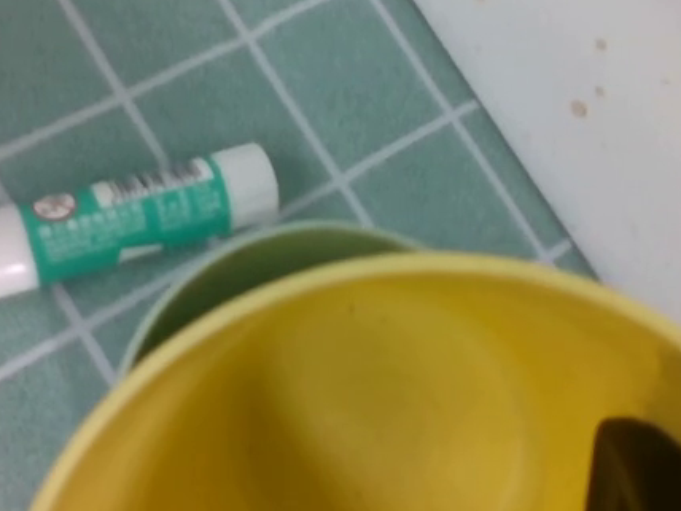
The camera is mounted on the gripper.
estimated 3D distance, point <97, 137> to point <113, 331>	56 millimeters.
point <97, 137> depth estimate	268 millimeters.
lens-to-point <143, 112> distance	274 millimeters.
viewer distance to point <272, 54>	294 millimeters.
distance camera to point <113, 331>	255 millimeters.
